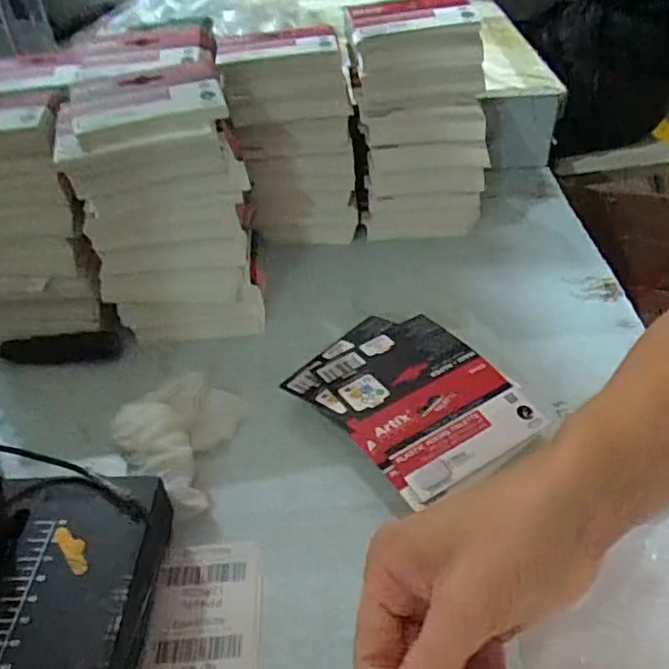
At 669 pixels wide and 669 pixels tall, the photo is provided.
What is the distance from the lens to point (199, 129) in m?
0.40

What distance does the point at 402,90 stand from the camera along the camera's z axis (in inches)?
20.10

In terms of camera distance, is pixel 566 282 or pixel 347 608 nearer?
pixel 347 608

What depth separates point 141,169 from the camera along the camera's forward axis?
406 mm

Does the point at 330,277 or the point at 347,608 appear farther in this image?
the point at 330,277

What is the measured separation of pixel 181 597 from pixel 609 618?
0.21 meters

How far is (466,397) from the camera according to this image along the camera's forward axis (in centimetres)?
39.0

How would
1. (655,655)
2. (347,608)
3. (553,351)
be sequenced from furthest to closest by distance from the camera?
(553,351)
(347,608)
(655,655)

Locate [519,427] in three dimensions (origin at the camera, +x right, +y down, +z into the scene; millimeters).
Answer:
(114, 57, 375)

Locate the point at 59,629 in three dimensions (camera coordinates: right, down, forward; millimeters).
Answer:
(-123, 132, 272)

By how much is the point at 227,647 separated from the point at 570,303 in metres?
0.37

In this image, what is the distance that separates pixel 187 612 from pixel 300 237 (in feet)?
1.15

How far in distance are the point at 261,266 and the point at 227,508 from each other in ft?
0.77

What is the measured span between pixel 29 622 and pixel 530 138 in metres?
0.62

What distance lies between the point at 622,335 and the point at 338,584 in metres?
0.30

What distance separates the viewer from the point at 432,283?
1.751 ft

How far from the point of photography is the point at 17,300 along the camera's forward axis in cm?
46.4

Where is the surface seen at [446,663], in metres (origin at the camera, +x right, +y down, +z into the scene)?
(0.038, 0.111, 0.205)

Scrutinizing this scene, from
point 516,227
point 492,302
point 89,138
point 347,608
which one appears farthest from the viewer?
point 516,227

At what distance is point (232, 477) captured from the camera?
1.265 feet

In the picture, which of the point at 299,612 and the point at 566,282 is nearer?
the point at 299,612

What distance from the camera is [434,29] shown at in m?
0.49

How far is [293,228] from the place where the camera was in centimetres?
57.2
